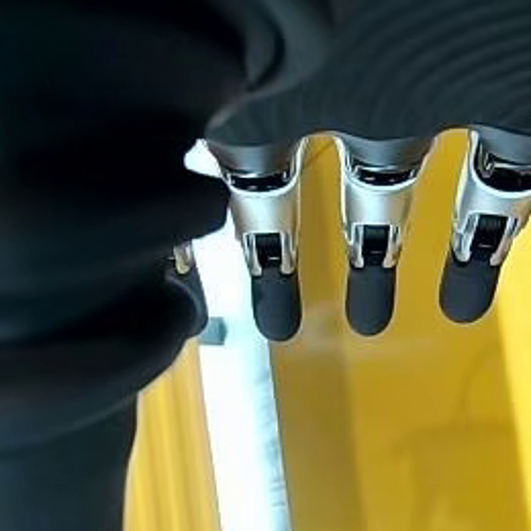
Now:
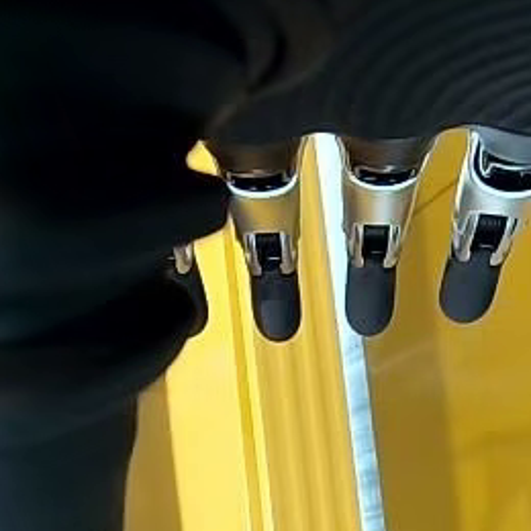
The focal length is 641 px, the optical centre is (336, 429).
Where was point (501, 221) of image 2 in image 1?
on the gripper
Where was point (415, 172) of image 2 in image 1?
on the gripper
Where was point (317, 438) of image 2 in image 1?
hidden
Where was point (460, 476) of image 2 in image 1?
[358, 435]
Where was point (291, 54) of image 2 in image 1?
on the gripper
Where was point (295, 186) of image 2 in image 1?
on the gripper
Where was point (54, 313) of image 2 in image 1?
on the gripper
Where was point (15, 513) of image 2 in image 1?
on the gripper
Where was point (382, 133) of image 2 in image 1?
on the gripper
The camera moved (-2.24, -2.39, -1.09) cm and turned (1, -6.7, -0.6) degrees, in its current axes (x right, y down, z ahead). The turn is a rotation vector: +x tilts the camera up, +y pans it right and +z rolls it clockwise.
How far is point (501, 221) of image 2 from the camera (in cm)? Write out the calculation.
Match in image 1: it moves with the camera, so can't triangulate
Depth by eye ≈ 13.6 cm
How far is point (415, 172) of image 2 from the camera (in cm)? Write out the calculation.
Match in image 1: it moves with the camera, so can't triangulate
Depth by eye ≈ 13.8 cm
